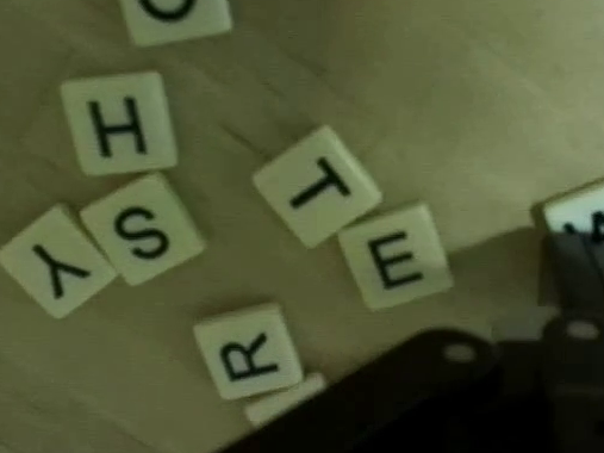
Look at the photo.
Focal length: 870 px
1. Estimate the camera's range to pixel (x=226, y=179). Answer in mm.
Pixel (x=226, y=179) sits about 177 mm away.
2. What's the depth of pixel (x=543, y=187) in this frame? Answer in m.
Estimated at 0.165 m.
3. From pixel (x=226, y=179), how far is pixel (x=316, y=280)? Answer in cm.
Approximately 2.8 cm.
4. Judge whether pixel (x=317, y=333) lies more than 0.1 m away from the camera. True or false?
True.
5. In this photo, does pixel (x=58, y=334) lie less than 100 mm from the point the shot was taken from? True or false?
False.
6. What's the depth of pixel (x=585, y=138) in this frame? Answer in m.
I'd say 0.160 m.
